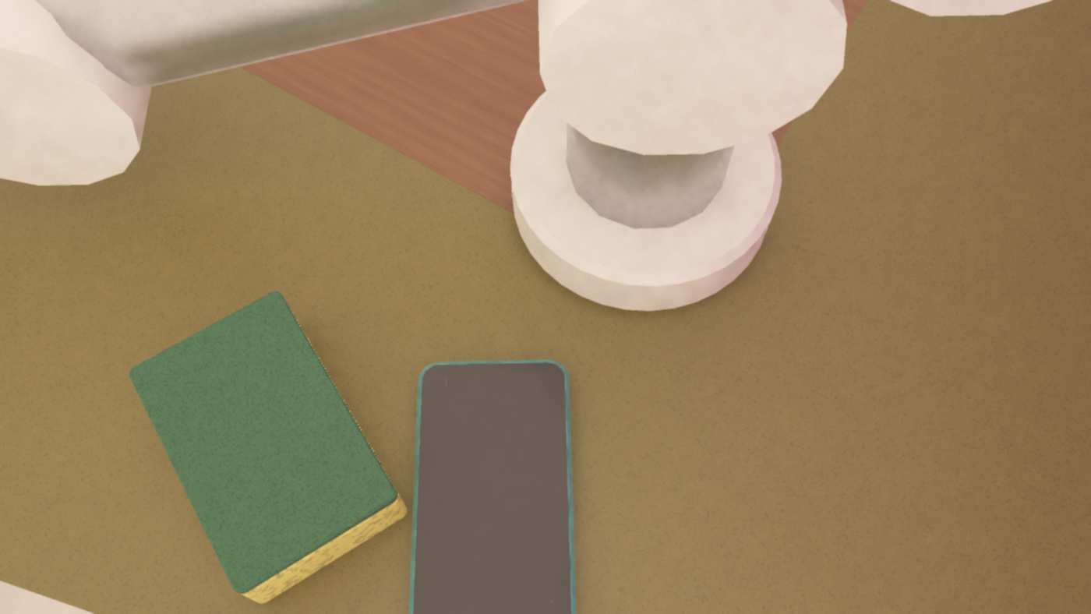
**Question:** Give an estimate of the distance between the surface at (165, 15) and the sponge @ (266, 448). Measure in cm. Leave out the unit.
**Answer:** 17.5

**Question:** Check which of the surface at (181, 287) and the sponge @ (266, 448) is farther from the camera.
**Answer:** surface at (181, 287)

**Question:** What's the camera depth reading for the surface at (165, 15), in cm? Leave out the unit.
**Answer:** 35.2

